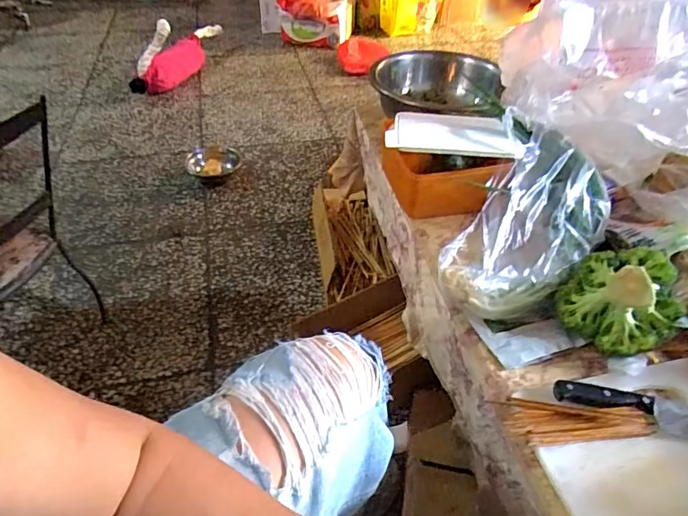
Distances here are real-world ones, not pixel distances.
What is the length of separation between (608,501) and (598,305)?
221mm

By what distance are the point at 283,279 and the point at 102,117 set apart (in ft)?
3.800

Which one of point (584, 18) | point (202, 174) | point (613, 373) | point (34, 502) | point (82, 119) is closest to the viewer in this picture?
point (34, 502)

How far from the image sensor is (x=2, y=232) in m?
0.770

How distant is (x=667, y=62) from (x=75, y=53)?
2.552 meters

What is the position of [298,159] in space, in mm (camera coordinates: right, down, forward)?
(-165, -356, 1692)

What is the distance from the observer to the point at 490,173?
28.44 inches

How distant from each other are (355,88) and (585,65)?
5.668ft

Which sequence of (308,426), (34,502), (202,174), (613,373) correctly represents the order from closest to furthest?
(34,502) < (308,426) < (613,373) < (202,174)

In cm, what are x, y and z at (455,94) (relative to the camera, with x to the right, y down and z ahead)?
(26.1, -38.1, 109.5)

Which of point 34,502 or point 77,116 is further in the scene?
point 77,116

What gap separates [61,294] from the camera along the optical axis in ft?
3.877

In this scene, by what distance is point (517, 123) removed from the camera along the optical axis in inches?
29.59

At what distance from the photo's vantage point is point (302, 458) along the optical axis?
0.444m

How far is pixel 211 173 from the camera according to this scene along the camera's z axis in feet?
5.068

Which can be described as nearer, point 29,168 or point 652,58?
point 652,58

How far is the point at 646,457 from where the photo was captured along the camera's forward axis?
0.480 m

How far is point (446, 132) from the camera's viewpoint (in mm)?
748

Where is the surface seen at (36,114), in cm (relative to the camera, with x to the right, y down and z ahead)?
(-49.8, -23.2, 76.2)

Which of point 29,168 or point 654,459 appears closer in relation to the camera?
point 654,459

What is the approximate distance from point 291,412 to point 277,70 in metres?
2.263

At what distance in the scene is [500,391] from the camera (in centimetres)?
54.3

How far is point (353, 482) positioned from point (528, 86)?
2.147 feet
